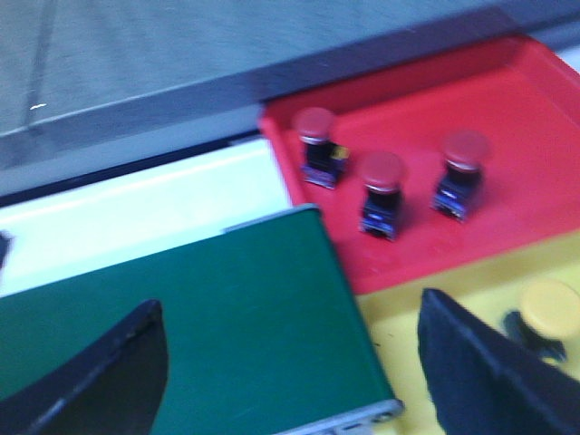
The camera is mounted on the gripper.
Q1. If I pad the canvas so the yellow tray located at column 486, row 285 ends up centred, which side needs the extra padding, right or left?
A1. right

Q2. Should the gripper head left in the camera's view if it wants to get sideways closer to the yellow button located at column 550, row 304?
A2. no

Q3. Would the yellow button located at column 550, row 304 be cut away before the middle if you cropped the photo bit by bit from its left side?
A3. no

